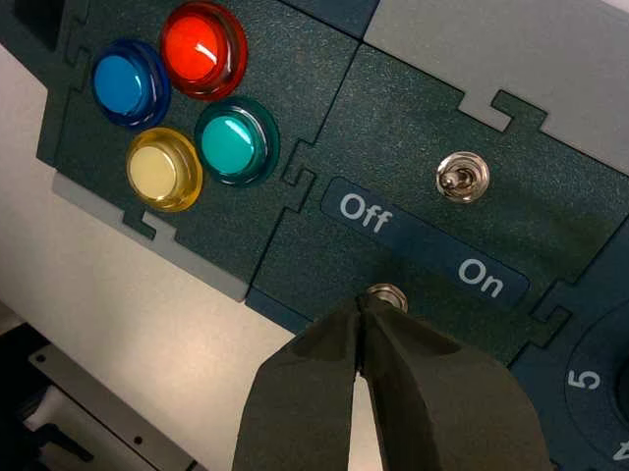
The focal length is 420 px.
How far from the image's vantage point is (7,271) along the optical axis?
339 millimetres

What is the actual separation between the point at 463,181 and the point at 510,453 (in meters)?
0.10

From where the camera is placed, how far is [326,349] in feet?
0.30

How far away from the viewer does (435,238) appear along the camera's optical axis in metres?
0.15

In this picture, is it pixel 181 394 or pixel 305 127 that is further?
pixel 181 394

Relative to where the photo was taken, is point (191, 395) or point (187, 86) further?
point (191, 395)

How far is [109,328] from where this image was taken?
0.32 metres

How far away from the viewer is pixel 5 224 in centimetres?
32.5

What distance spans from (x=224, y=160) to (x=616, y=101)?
0.13 m

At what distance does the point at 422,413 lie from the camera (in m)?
0.07

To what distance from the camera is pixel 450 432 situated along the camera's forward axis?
68 mm

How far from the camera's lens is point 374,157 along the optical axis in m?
0.15

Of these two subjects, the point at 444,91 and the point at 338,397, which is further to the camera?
the point at 444,91

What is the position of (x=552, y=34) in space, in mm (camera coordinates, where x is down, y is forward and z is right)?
(-62, 123, 73)

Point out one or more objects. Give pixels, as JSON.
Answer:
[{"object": "round nut collar", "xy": [389, 293]}]

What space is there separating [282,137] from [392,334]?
9.0 centimetres

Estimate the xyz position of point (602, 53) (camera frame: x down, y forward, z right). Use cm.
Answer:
(-5.5, 12.1, 8.7)
